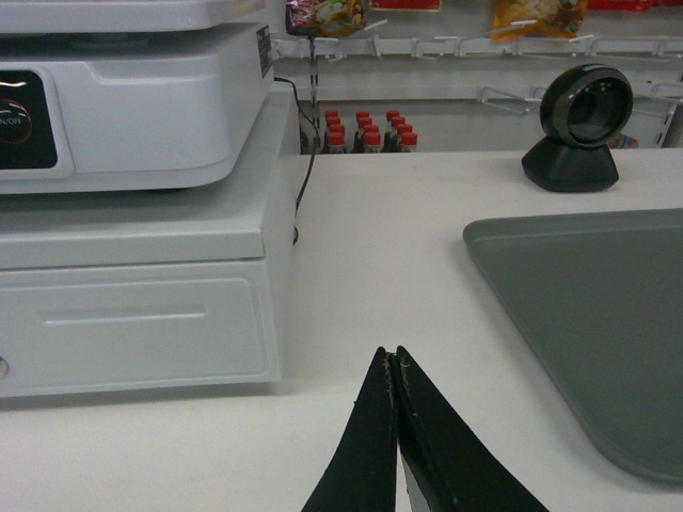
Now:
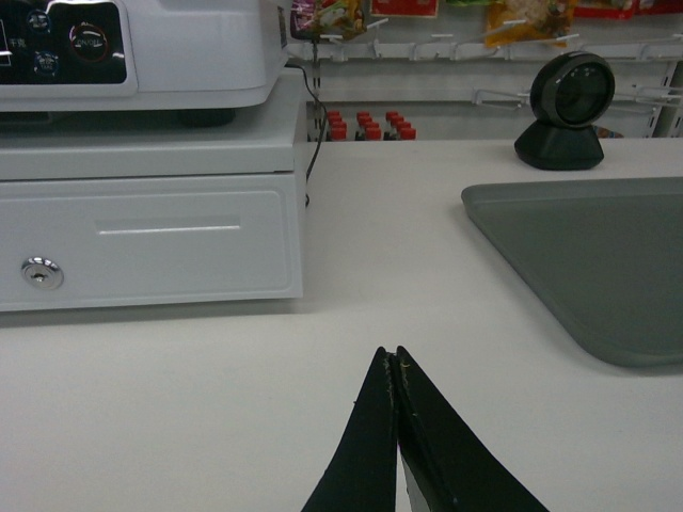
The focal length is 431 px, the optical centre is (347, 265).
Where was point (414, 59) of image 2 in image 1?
[416, 55]
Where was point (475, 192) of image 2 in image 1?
[478, 229]
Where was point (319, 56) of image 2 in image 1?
[316, 52]
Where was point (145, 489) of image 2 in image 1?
out of view
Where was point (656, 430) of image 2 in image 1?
out of view
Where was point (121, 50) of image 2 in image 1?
[49, 130]
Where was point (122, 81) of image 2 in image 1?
[53, 165]
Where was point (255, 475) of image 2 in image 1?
out of view
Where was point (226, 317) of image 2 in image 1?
[197, 400]
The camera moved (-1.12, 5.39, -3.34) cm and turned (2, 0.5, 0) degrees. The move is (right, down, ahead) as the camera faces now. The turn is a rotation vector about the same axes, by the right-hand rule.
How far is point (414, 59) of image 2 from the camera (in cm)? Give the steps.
In image 1: (416, 55)
Lens distortion: small
Corrected for the turn = (416, 55) rotated by (-2, -0.5, 0) degrees = (411, 74)
Parallax in y = 74 - 59 = 15 px
Pixels from centre = 74 - 265 = -191 px
Depth = (focal length × move down - pixels from centre × move ahead) / parallax = (431 × 5.39 - (-191) × (-3.34)) / 15 = (2323.09 - 637.94) / 15 = 1685.15 / 15 = 112.3 cm
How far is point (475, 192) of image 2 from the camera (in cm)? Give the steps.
In image 1: (478, 229)
Lens distortion: small
Corrected for the turn = (478, 229) rotated by (-2, -0.5, 0) degrees = (474, 244)
Parallax in y = 244 - 192 = 52 px
Pixels from centre = 244 - 265 = -21 px
Depth = (focal length × move down - pixels from centre × move ahead) / parallax = (431 × 5.39 - (-21) × (-3.34)) / 52 = (2323.09 - 70.14) / 52 = 2252.95 / 52 = 43.3 cm
